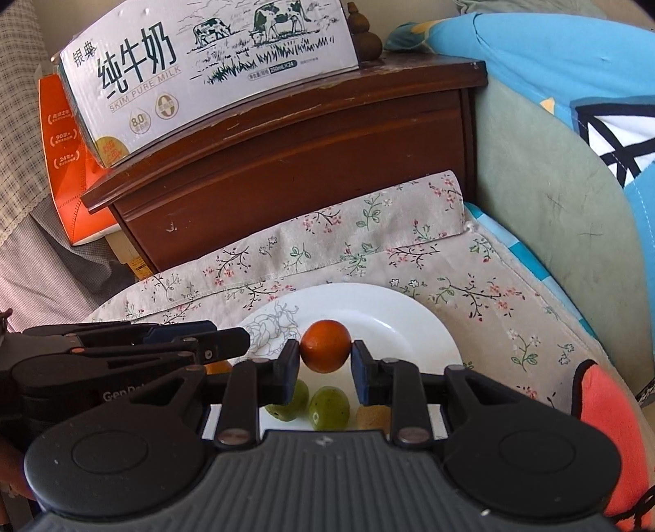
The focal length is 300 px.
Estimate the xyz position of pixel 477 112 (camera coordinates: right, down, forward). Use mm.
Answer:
(183, -194, 292)

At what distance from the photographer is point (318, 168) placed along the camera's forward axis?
316mm

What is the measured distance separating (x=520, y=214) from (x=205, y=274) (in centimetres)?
36.2

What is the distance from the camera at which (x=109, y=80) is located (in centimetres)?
24.3

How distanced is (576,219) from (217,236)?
37.9 centimetres

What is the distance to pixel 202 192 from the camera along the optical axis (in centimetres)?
31.5

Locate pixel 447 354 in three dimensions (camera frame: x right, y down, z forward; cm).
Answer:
(9.0, 5.7, 20.3)

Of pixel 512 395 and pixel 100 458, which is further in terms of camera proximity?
pixel 512 395

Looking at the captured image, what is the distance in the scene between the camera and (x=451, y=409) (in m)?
0.075

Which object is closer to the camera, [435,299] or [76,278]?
[435,299]

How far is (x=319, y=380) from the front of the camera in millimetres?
226

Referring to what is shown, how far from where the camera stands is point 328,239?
0.328 meters

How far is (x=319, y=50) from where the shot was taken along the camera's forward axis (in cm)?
27.1

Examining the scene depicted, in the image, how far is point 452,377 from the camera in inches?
3.26

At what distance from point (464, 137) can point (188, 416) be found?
376mm

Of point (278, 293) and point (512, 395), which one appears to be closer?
point (512, 395)

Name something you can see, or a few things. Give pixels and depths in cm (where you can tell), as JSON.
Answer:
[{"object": "brown kiwi", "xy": [372, 415], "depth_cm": 16.9}, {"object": "orange box", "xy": [69, 163]}, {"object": "plate", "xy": [392, 323], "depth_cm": 24.3}]

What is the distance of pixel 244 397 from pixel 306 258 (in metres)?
0.263
